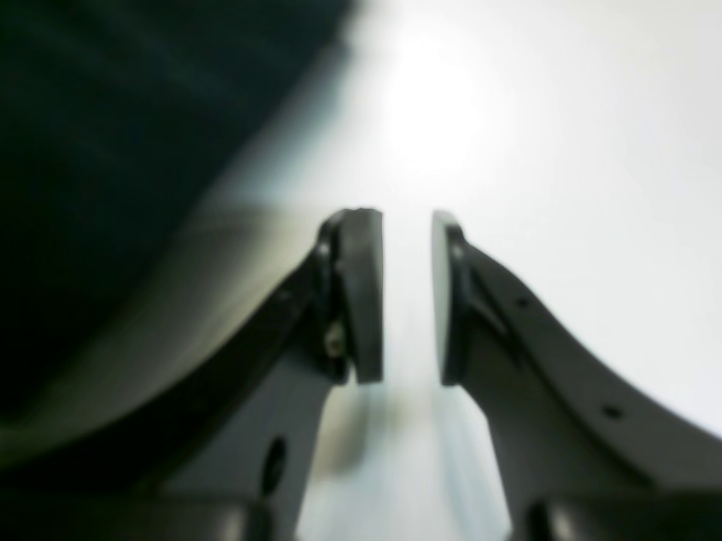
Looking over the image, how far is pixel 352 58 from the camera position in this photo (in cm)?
15.7

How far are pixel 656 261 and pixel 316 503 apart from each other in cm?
13.4

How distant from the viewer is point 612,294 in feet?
0.418

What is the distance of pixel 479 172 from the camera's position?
0.462ft

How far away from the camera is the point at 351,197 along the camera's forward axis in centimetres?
14.4

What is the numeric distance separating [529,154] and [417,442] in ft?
0.341

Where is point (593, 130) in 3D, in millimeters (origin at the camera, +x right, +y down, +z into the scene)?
(83, -50, 139)

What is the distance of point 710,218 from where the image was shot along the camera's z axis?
0.128m

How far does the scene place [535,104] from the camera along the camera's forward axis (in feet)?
0.470

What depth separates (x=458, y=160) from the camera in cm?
14.3

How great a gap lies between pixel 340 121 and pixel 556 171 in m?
0.079

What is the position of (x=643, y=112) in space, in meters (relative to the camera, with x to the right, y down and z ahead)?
(0.102, -0.057, 0.138)

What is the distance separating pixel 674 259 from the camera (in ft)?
0.418

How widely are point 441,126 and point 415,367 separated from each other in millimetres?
85

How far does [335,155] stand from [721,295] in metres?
0.139

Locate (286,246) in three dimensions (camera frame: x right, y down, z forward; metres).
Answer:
(-0.024, -0.008, 0.138)

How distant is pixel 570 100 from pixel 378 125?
7.0 cm

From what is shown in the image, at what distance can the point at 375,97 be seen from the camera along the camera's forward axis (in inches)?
5.98
